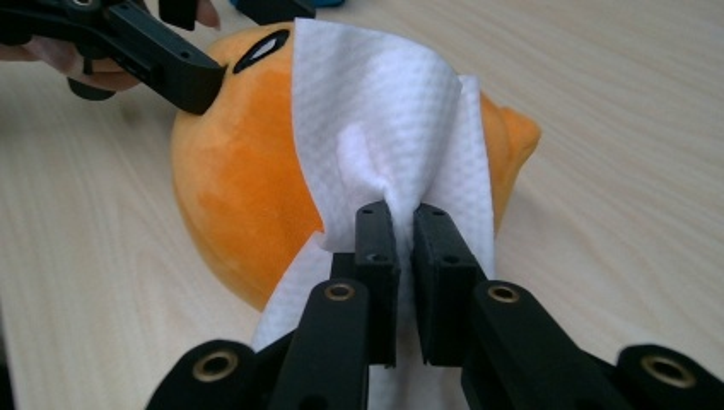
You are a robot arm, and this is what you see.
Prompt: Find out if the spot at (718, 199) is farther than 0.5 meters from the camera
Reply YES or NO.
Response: NO.

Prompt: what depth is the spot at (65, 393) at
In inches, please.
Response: Measured from the camera, the spot at (65, 393) is 6.3 inches away.

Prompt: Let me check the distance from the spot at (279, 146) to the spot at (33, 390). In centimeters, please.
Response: Measured point to point, the spot at (279, 146) and the spot at (33, 390) are 16.0 centimeters apart.

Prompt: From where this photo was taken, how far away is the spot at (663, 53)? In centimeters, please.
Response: Looking through the camera, the spot at (663, 53) is about 26.1 centimeters away.

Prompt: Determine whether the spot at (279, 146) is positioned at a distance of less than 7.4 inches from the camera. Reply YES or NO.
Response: YES.

